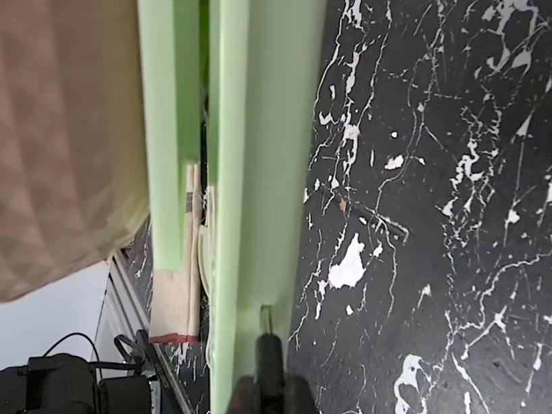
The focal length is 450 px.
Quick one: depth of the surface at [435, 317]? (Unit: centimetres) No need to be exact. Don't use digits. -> twenty-six centimetres
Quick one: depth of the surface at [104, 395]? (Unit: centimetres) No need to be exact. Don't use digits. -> fifty-two centimetres
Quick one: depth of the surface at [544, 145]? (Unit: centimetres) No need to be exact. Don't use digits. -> twenty-one centimetres
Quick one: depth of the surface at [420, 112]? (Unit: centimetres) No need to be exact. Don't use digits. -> twenty-seven centimetres
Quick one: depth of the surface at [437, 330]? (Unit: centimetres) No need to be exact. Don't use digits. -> twenty-six centimetres
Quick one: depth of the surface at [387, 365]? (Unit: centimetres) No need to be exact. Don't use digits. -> twenty-eight centimetres
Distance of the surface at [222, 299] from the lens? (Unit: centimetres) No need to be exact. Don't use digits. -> ten centimetres
